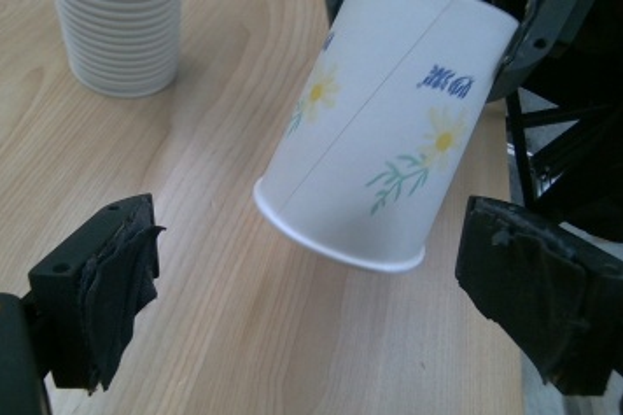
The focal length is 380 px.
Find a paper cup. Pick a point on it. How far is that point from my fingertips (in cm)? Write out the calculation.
Where the fingertips would meet: at (304, 231), depth ≈ 11.2 cm
Paper cup: at (350, 189), depth ≈ 12.0 cm
Forward = object depth - fingertip depth = 12.0 - 11.2 = 0.8 cm
Right of the fingertips ≈ 1.5 cm
Down from the fingertips ≈ -1.3 cm
Straight-line distance = √(forward² + right² + down²) = √(0.8² + 1.5² + (-1.3)²) = 2.1 cm
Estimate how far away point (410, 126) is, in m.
0.113
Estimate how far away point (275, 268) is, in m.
0.217
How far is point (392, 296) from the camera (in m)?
0.226
